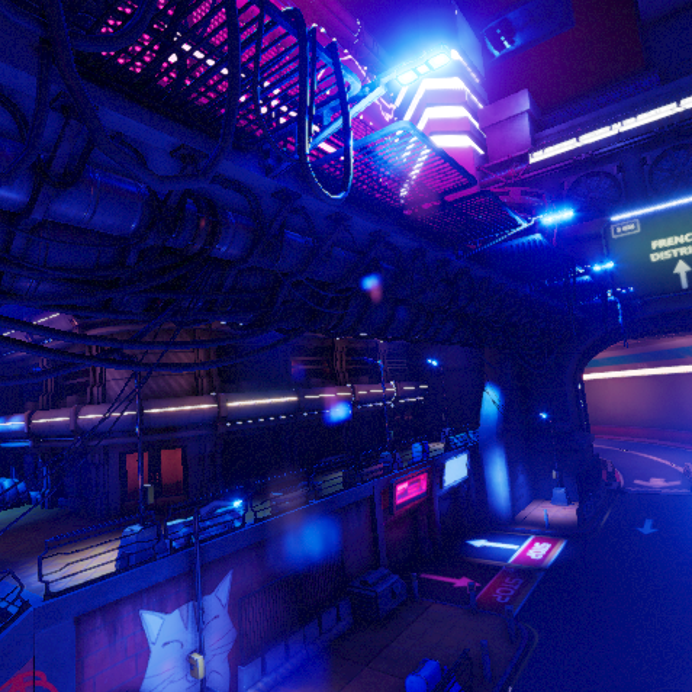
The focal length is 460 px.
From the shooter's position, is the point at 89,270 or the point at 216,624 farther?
the point at 216,624

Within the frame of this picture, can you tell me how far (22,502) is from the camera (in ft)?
79.3

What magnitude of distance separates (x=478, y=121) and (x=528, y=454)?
28.7m

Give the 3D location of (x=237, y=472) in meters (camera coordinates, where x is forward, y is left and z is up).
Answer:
(22.53, 5.19, -6.04)

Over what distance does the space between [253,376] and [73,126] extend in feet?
63.1

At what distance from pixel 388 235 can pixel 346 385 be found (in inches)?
749

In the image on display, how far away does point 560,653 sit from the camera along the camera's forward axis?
14.7 meters

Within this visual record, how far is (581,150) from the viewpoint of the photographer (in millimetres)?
32354

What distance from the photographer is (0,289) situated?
21.1 ft

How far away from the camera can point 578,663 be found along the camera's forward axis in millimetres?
14083

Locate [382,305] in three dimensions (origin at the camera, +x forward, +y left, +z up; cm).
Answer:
(1388, -110, 123)

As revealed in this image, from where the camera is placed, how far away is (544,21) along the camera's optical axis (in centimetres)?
4227

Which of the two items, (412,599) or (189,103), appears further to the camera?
(412,599)

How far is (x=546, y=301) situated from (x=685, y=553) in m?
13.3

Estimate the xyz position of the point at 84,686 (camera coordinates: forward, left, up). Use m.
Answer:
(10.80, 5.90, -7.71)

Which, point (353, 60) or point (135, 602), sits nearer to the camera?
point (135, 602)

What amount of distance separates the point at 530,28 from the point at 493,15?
176 inches

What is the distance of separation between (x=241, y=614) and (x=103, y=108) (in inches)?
530

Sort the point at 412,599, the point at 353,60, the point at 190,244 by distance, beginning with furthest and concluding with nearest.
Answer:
the point at 353,60, the point at 412,599, the point at 190,244

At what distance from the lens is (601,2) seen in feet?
129

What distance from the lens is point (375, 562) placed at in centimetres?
2000

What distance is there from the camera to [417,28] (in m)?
38.1

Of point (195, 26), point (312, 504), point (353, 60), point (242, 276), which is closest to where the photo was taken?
point (195, 26)
